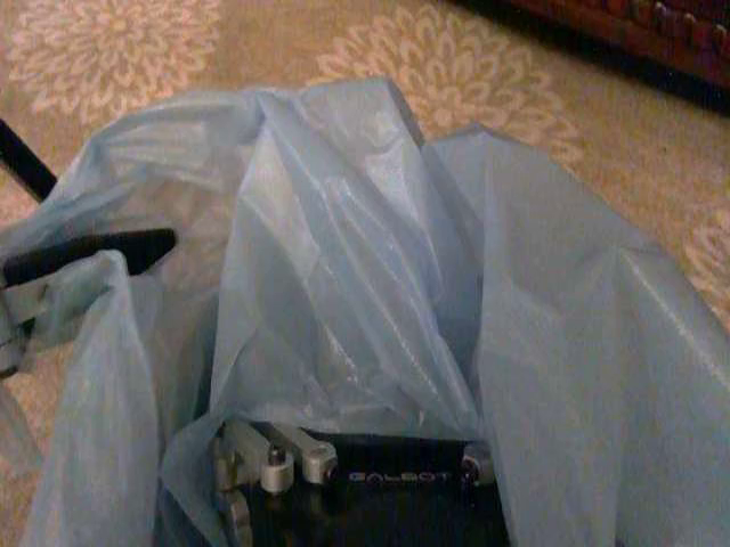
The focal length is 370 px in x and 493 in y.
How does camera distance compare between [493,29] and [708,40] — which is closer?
[708,40]

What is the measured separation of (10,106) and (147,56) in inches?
7.67

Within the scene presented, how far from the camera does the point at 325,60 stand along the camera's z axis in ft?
2.079

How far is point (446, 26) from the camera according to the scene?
26.93 inches

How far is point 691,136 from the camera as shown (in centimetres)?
61.7

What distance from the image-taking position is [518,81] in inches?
25.31

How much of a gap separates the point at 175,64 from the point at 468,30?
51.5 centimetres

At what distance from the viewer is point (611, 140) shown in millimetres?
605

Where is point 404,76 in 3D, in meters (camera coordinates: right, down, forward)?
(0.057, -0.257, 0.631)

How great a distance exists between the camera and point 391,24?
678 millimetres

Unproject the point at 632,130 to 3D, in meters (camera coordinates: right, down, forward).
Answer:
(0.438, -0.185, 0.616)

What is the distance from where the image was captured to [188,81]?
1.939 feet

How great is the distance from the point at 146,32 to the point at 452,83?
1.728ft

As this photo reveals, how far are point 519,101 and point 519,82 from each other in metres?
0.036

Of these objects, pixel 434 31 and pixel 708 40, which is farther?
pixel 434 31

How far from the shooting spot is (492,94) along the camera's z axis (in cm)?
62.7

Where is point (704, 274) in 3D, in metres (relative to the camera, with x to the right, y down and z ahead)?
(0.475, -0.003, 0.524)

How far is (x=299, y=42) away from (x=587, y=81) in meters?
0.512

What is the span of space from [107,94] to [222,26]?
205mm

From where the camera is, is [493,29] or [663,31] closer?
[663,31]

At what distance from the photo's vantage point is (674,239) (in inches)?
21.32
